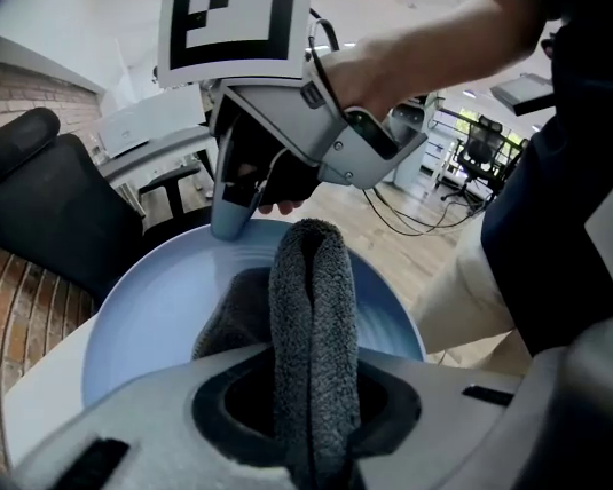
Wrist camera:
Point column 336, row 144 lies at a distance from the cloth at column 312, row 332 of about 9.4 cm.
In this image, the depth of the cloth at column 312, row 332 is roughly 7.1 cm.
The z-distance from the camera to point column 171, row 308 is 12.9 cm.
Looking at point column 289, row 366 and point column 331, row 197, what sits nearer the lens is point column 289, row 366.
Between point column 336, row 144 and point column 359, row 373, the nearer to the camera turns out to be point column 359, row 373.
